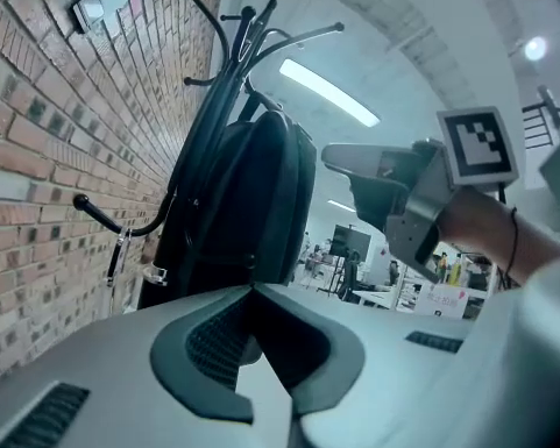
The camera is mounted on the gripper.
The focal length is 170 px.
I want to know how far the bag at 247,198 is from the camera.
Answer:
The bag at 247,198 lies at roughly 216 millimeters from the camera.
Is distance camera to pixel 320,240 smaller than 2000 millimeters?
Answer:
No
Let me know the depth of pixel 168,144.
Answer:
From where the picture was taken, pixel 168,144 is about 1078 millimeters away.
